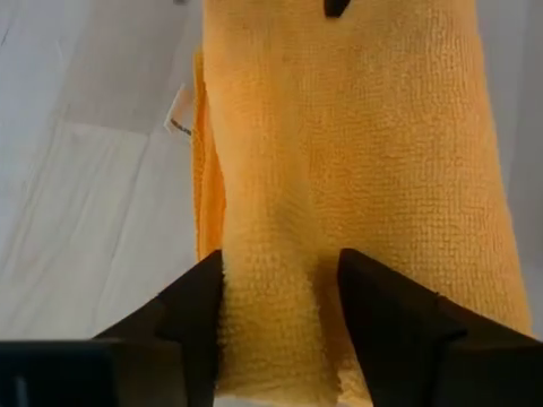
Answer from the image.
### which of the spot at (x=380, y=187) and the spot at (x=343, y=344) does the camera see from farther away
the spot at (x=380, y=187)

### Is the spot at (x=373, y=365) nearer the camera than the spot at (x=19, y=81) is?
yep

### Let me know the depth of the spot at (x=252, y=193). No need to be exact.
12 cm

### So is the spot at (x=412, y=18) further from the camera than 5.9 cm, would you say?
yep

